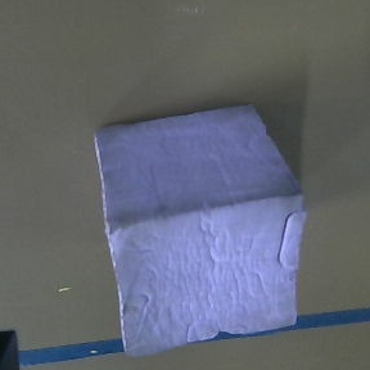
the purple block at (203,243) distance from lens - 17.8 centimeters.
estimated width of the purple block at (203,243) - 5.9 centimeters.
